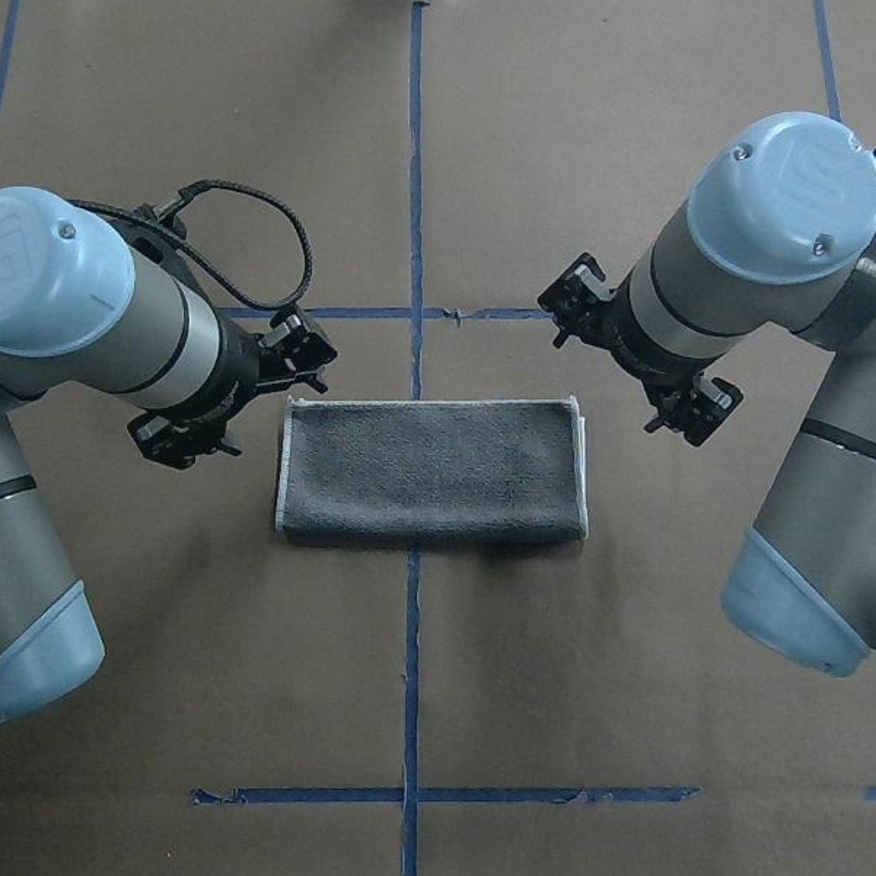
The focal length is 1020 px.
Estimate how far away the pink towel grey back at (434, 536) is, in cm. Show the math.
Actual span ≈ 24.8 cm
Edge pixels: (280, 531), (588, 540)
Span in pixels = √((588 − 280)² + (540 − 531)²) = 308 px
Distance = focal length × actual span ÷ span in pixels = 1020 × 24.8 ÷ 308 = 82.1 cm
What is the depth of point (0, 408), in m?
0.525
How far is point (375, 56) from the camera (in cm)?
99.5
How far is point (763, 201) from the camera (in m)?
0.442
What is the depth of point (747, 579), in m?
0.503
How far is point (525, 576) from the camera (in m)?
0.814
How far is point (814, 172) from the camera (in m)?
0.447
